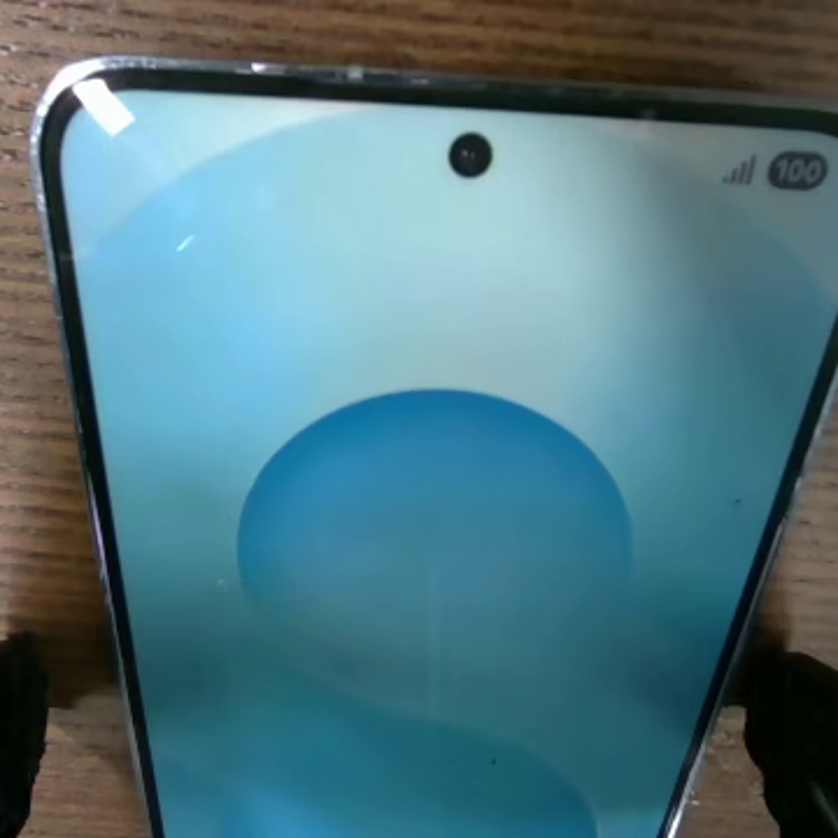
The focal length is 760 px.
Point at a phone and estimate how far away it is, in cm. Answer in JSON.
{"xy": [464, 303], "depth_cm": 6.8}
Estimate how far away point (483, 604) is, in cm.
8.3
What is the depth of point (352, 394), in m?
0.072
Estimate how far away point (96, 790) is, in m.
0.107
